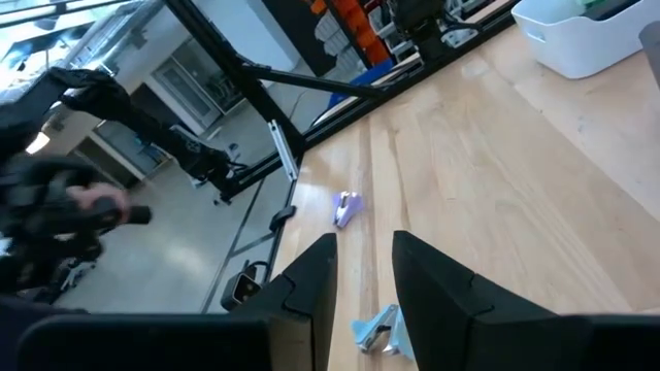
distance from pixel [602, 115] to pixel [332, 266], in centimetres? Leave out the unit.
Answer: 38.9
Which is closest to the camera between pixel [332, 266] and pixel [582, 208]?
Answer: pixel [332, 266]
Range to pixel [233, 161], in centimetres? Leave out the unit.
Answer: 91.5
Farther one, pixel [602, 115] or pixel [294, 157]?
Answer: pixel [294, 157]
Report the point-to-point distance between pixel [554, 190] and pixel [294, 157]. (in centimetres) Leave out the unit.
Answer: 56.8
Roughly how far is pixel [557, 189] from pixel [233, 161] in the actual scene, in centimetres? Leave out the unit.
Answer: 77.5
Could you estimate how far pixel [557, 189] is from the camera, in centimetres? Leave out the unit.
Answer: 31.1
